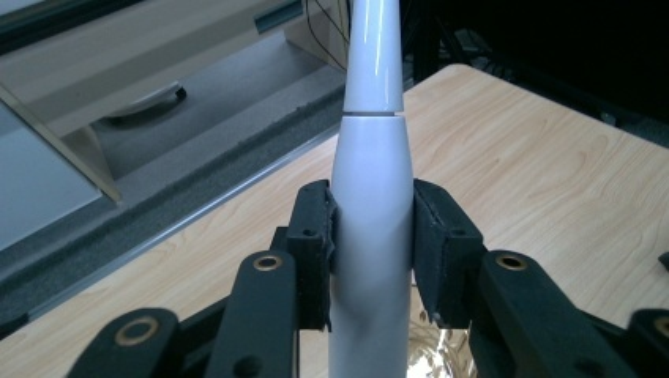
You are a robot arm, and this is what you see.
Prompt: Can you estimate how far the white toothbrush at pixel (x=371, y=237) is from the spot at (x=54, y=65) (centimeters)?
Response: roughly 128 centimeters

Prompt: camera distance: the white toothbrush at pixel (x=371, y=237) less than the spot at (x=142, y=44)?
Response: yes

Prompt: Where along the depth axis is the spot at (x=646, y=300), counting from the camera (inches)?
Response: roughly 11 inches

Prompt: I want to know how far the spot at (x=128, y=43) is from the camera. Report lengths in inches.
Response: roughly 42 inches

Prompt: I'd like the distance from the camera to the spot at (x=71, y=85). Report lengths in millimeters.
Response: roughly 1048 millimeters

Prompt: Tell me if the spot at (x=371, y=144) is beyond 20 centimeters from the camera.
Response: no

